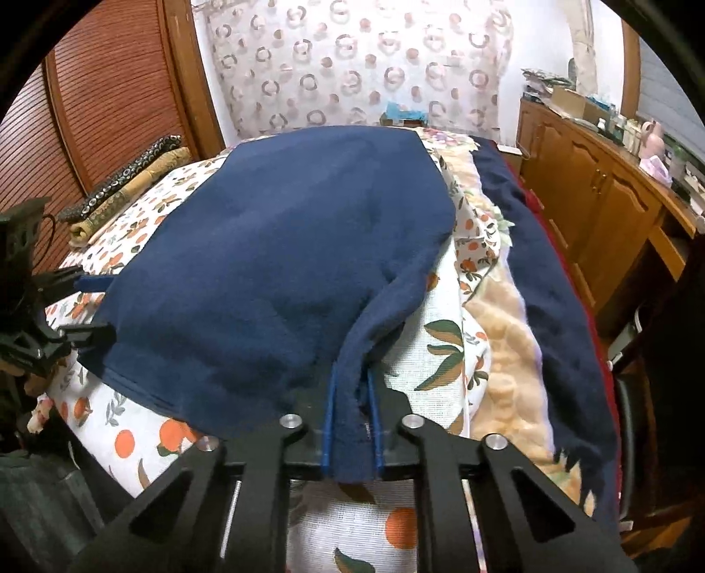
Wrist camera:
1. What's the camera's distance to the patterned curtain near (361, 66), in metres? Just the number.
1.381
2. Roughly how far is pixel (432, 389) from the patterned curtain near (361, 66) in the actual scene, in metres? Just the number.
2.078
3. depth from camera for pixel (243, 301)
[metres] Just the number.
0.124
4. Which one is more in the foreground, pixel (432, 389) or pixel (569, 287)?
pixel (432, 389)
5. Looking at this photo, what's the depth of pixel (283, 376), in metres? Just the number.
0.112
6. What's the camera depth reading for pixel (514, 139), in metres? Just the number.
1.493
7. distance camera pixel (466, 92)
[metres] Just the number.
1.343
